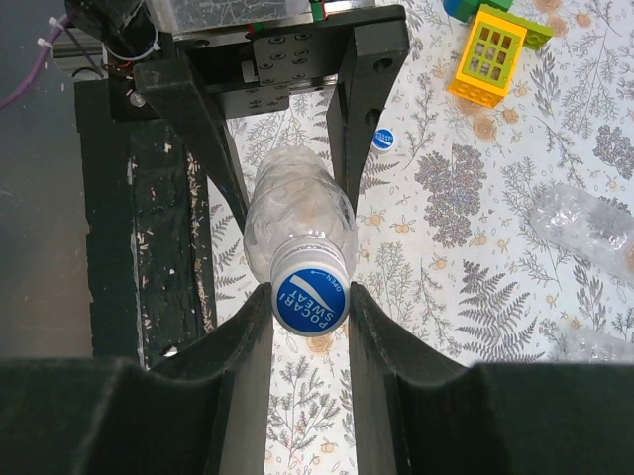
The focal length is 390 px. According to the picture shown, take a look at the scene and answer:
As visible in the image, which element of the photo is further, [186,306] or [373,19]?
[186,306]

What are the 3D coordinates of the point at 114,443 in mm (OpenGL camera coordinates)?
(-17, -17, -33)

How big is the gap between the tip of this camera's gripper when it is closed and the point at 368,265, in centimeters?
31.9

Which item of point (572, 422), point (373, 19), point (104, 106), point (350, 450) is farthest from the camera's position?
point (104, 106)

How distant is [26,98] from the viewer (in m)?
0.465

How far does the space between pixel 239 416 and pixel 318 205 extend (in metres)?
0.124

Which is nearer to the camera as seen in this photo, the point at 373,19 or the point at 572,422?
the point at 572,422

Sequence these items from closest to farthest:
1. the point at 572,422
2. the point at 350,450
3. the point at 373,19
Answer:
the point at 572,422
the point at 373,19
the point at 350,450

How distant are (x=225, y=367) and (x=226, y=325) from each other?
0.098 feet

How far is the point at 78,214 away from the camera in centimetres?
45.3

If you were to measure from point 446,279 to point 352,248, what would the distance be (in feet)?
1.021

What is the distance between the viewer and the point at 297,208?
7.01 inches

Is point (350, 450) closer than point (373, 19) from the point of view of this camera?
No

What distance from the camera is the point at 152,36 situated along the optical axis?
0.457 m

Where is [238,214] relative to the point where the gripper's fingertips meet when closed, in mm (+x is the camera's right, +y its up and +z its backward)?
(-43, 34, -67)

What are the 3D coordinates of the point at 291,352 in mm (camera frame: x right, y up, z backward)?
(-29, -127, -447)

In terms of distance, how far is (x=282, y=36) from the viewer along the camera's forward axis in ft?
0.481

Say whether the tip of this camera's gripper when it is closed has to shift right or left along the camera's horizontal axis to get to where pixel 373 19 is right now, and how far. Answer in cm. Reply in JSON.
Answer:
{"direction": "right", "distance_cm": 2.3}

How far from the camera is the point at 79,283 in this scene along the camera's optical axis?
1.460 feet

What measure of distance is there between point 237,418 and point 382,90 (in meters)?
0.151

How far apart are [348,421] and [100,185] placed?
1.308 ft

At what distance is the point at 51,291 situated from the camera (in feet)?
1.452

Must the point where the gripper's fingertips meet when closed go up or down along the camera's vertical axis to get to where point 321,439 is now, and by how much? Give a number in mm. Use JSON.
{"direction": "down", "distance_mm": 205}

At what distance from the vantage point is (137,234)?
0.455 m

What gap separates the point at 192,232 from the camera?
46.6 cm

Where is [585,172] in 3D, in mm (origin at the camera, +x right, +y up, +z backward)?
(340, 88, -487)

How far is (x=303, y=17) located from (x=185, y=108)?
0.058 meters
